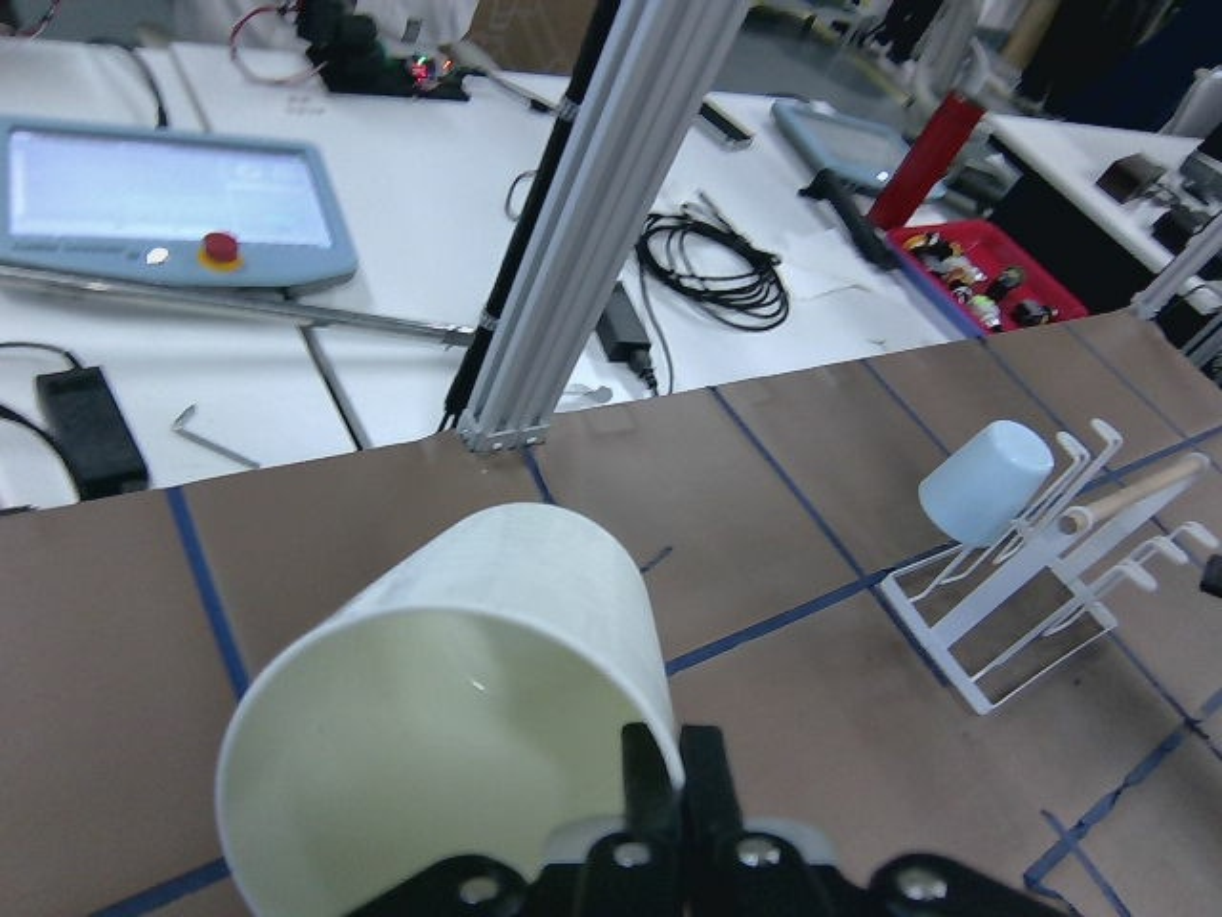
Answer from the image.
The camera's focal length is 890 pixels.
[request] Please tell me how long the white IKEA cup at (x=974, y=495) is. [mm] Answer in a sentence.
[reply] Physically, the white IKEA cup at (x=974, y=495) is about 103 mm in length.
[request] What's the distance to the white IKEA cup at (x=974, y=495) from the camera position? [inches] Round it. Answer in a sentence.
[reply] Measured from the camera, the white IKEA cup at (x=974, y=495) is 27 in away.
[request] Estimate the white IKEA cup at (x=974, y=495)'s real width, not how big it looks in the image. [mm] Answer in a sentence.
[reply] The true width of the white IKEA cup at (x=974, y=495) is 65 mm.
